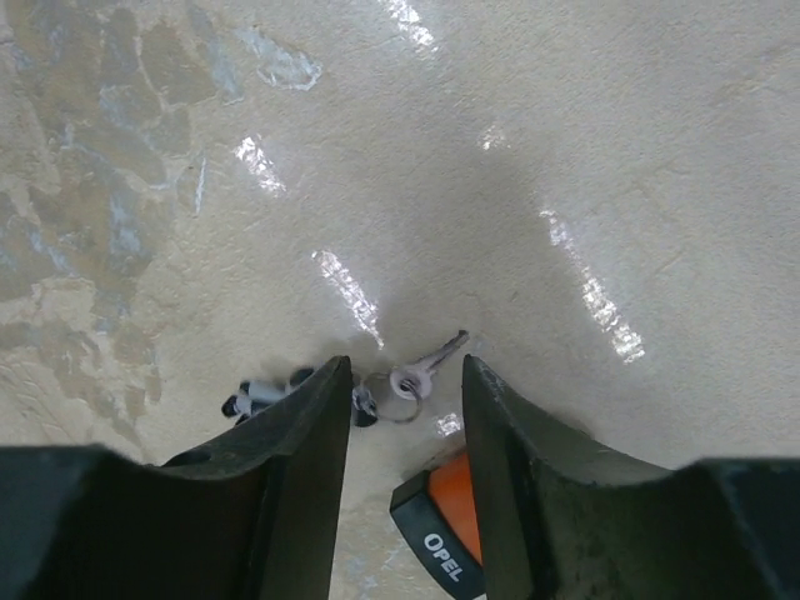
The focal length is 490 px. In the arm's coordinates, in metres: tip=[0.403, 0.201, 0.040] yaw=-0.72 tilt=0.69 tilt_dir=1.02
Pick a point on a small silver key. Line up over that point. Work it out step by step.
Small silver key: at (430, 365)
Going straight down, the gripper lands at: (416, 343)
Gap right in the picture ≈ 0.005 m
Gap up in the picture ≈ -0.009 m
Picture right, in the arm's axes = (cos(yaw), sin(yaw)) = (cos(-0.72), sin(-0.72)) = (0.752, -0.659)
Picture up, in the arm's axes = (-sin(yaw), cos(yaw)) = (0.659, 0.752)
Move = gap right × picture right + gap up × picture up = 0.005 × (0.752, -0.659) + (-0.009) × (0.659, 0.752) = (-0.002, -0.010) m
Target = tip + move = (0.403, 0.201) + (-0.002, -0.010) = (0.401, 0.191) m
Distance to move = √((-0.002)² + (-0.010)²) = 0.010 m
Lined up to begin with (within 0.02 m)? 0.010 < 0.02, so yes
